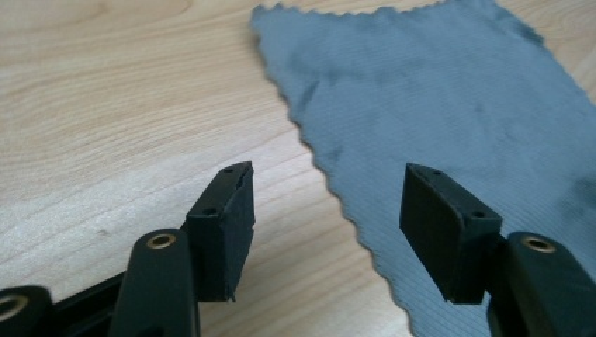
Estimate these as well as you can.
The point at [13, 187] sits 4.2in from the camera.
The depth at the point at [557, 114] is 8.6in.
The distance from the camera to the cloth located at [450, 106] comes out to 7.5in.
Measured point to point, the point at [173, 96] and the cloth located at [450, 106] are 6.3in apart.
